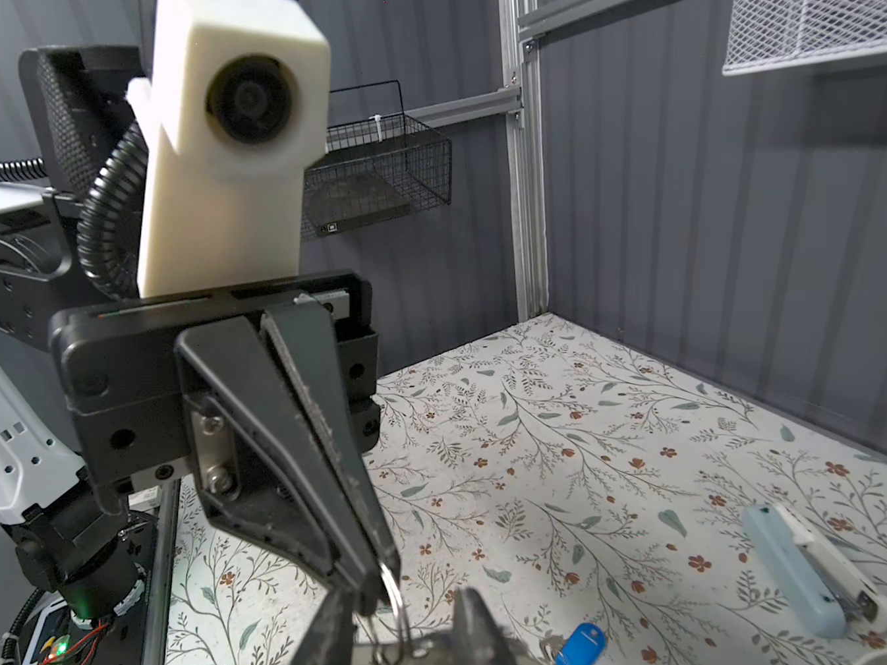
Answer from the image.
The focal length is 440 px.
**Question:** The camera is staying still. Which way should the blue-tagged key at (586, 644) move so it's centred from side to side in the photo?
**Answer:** Left

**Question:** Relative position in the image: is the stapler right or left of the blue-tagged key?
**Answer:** Right

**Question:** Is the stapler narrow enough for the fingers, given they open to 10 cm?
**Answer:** Yes

